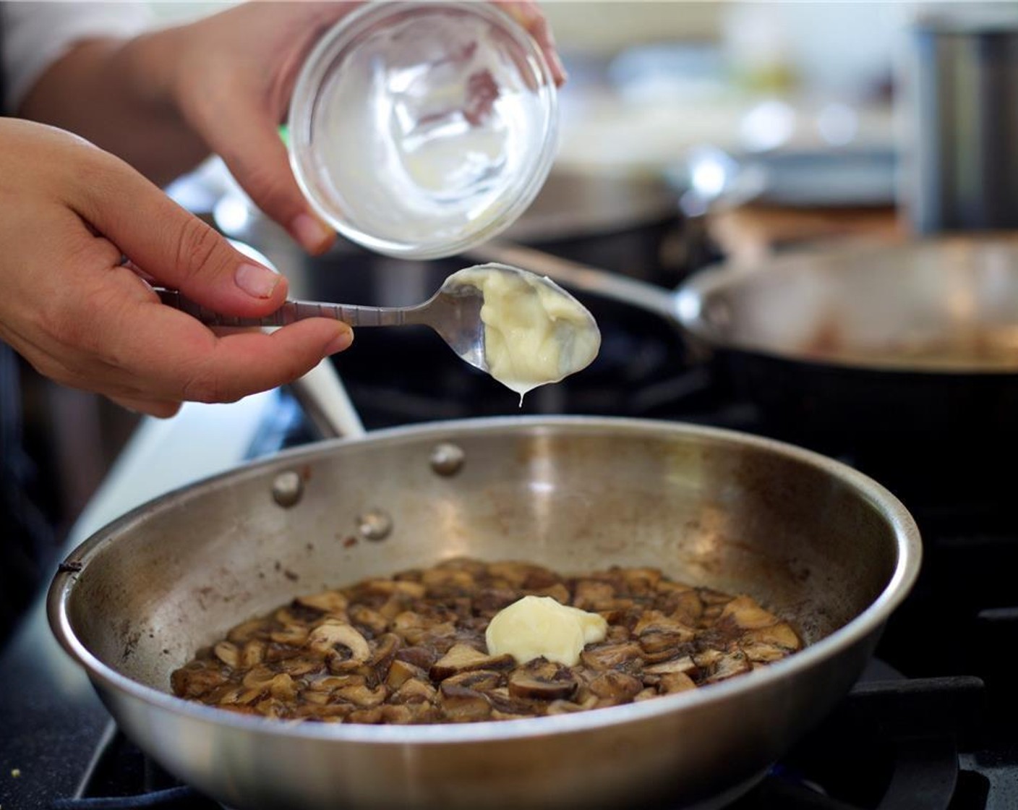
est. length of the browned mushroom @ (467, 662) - 1.0 inches.
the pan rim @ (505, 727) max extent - 9.2 inches.
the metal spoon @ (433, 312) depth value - 25.3 inches.
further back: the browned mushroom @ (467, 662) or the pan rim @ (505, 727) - The browned mushroom.
